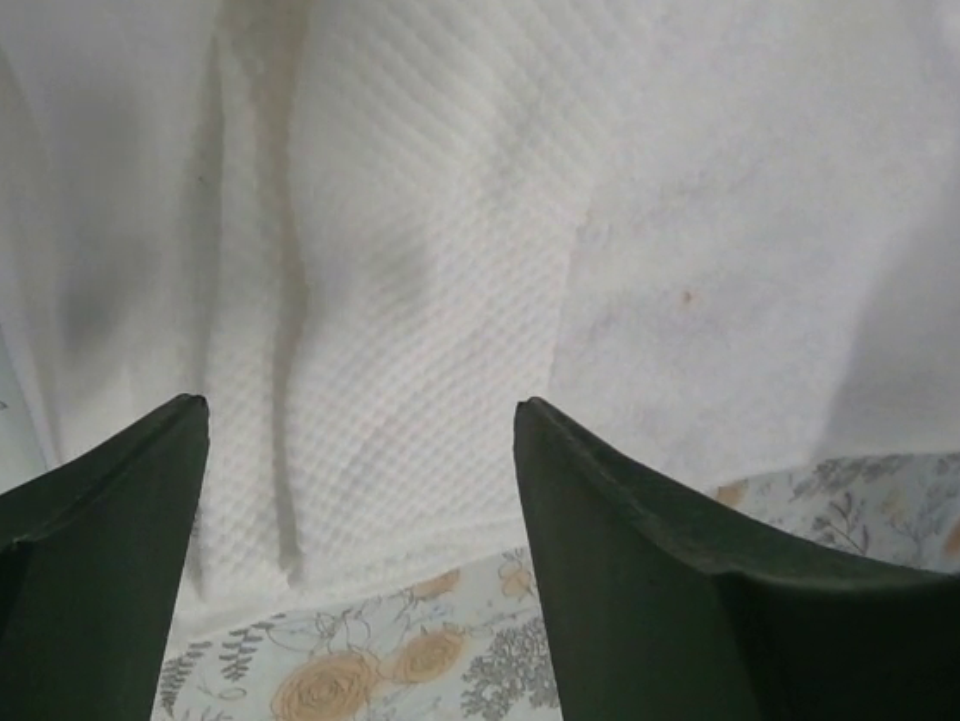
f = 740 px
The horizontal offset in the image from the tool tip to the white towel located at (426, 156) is 1.5 centimeters right.
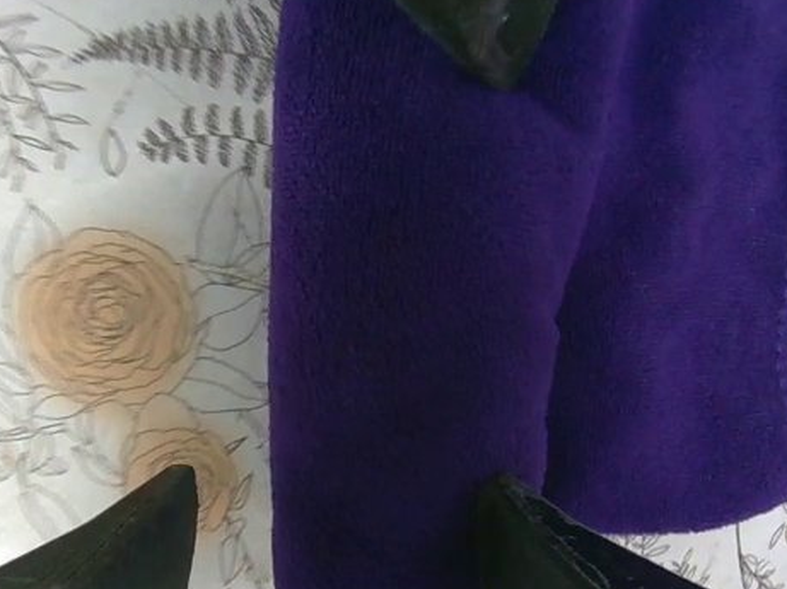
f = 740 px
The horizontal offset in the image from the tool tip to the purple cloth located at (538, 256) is 3.8 centimeters right.
